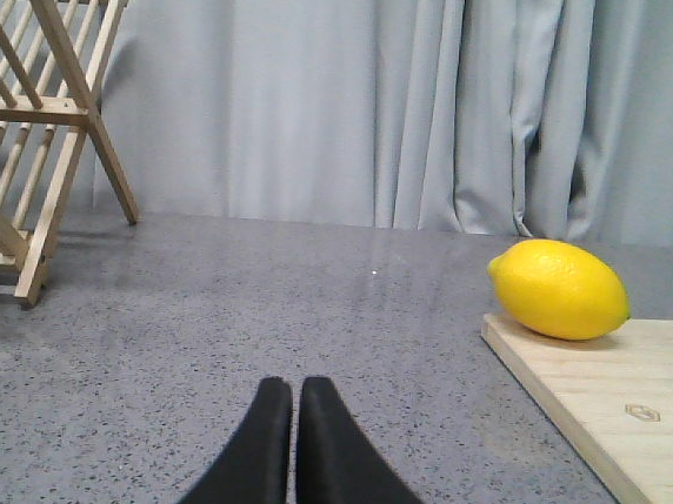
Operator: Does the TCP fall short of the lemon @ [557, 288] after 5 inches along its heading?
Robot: yep
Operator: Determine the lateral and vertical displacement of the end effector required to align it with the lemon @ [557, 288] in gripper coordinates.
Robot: right: 0.171 meters and down: 0.081 meters
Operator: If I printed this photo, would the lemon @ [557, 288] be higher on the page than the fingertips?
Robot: yep
